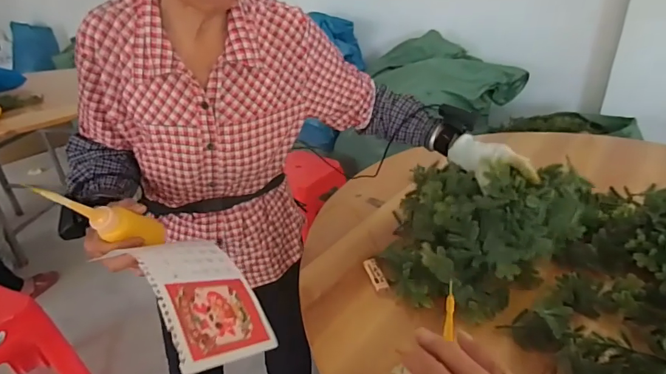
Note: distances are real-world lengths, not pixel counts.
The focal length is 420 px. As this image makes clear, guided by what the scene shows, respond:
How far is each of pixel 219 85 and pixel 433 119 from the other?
0.383 m

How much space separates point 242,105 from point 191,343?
0.366 meters

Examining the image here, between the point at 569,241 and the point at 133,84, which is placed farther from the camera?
the point at 569,241

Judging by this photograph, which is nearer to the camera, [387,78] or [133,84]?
[133,84]

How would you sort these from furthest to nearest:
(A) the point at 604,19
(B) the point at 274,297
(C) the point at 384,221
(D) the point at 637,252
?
(A) the point at 604,19 > (B) the point at 274,297 > (C) the point at 384,221 > (D) the point at 637,252

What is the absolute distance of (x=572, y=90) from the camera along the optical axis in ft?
6.118

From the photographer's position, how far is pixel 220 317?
0.475 m

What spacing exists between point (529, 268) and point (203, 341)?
0.527m

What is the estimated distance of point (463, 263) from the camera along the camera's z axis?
2.222 ft

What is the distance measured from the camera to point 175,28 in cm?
59.3

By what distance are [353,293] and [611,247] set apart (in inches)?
17.44

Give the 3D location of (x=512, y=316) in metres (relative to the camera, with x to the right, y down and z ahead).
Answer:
(0.265, 0.191, 0.618)

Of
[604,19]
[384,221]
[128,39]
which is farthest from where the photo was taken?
[604,19]

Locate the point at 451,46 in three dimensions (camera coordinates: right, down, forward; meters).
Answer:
(0.501, -0.593, 1.764)

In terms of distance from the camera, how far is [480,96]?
1710 millimetres

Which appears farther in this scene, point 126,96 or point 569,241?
point 569,241

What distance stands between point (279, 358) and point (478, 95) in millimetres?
1234

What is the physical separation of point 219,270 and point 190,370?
0.146 metres

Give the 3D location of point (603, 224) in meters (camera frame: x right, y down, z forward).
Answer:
(0.482, 0.067, 0.745)

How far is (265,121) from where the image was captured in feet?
2.265

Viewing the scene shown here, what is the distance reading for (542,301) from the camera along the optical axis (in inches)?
24.95

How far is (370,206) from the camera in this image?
3.153ft

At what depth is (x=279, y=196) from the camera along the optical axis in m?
0.837
